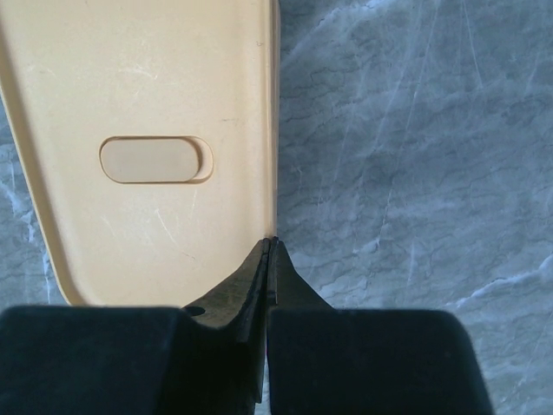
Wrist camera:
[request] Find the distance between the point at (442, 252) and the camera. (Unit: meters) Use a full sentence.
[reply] Along the camera's viewing axis, the point at (442, 252) is 0.203m out.
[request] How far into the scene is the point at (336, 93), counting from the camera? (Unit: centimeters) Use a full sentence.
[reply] In camera coordinates, the point at (336, 93) has a depth of 17.4cm.
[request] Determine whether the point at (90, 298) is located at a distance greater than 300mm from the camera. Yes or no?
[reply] no
